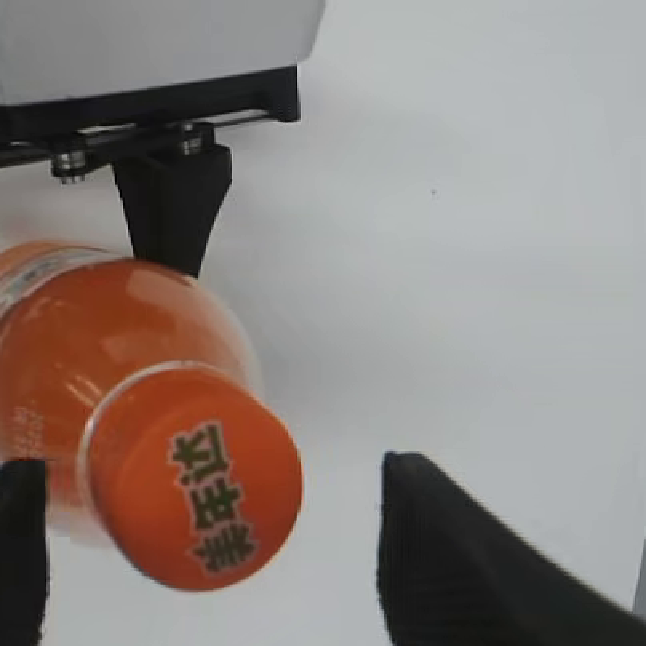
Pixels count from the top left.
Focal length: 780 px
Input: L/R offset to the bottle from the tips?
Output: Probably 10 millimeters left.
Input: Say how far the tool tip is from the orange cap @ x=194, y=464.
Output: About 18 millimeters straight-line.
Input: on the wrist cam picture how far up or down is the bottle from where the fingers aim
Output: Just 15 millimeters up.
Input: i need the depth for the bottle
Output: 105 millimeters from the camera.
